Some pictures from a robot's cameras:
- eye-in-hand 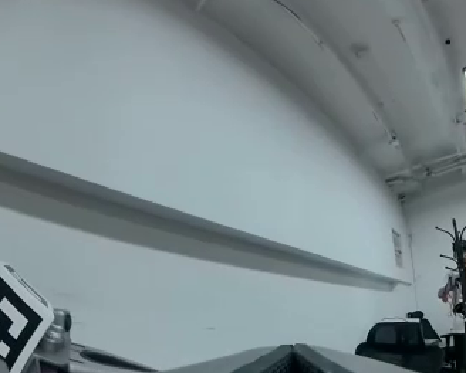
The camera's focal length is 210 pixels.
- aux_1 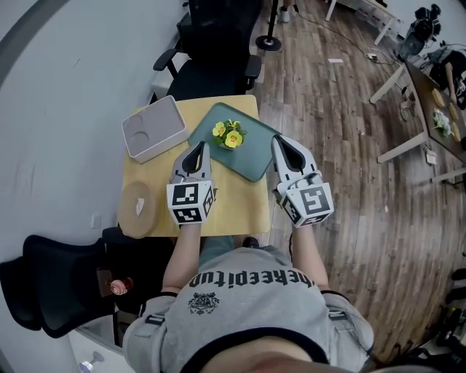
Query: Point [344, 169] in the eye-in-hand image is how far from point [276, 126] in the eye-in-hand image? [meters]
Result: 0.97 meters
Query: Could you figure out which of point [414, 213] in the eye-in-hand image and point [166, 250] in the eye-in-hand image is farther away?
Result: point [414, 213] in the eye-in-hand image
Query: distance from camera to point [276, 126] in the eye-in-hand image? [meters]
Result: 1.65 meters
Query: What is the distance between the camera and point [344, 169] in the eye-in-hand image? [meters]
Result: 2.09 meters
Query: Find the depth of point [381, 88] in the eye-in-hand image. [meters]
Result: 2.02 meters
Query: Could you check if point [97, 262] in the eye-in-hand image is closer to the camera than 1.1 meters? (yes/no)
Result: yes
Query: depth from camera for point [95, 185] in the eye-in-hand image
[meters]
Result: 0.86 meters
